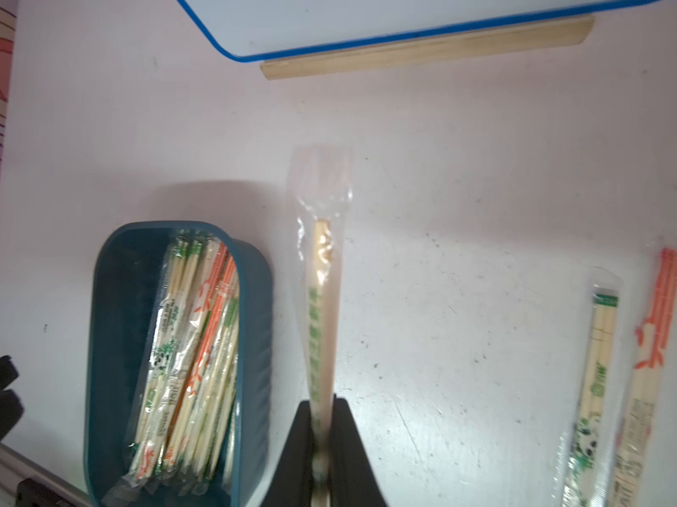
Q1. Does the spot at pixel (450, 459) appear closer to the camera than the spot at pixel (207, 346) in this picture? Answer yes or no.
A1. yes

Q2. I need the actual distance from the spot at pixel (325, 79) to the spot at pixel (450, 459), not the on-screen one. No need to be exact. Tell me briefly.
A2. ~31 cm

Q3. From the camera's point of view, is the spot at pixel (539, 278) or the spot at pixel (325, 79) farther away? Tell me briefly.
A3. Looks like the spot at pixel (325, 79).

Q4. Work out how far the spot at pixel (375, 409) is from the camera's viewpoint. No need to be exact. Tell me briefly.
A4. It's roughly 23 cm from the lens.

